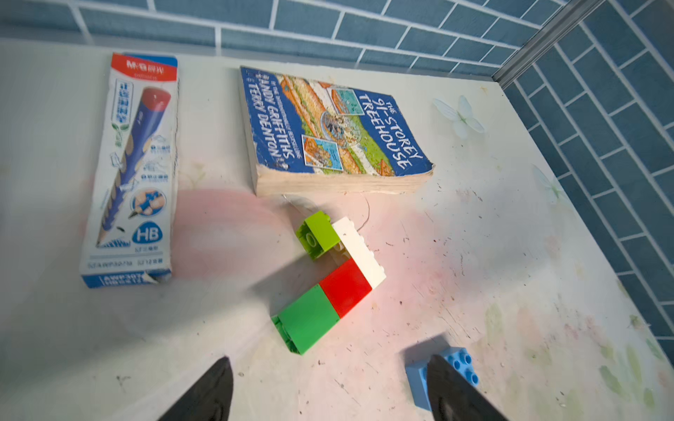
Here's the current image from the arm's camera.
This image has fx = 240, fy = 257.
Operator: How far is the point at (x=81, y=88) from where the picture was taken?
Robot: approximately 8.0 inches
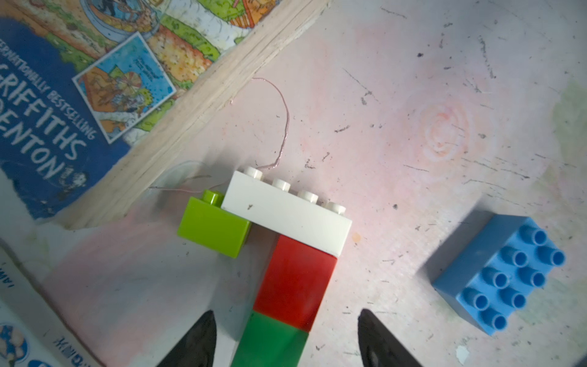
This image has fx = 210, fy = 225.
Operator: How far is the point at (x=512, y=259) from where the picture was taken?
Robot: approximately 4.6 inches
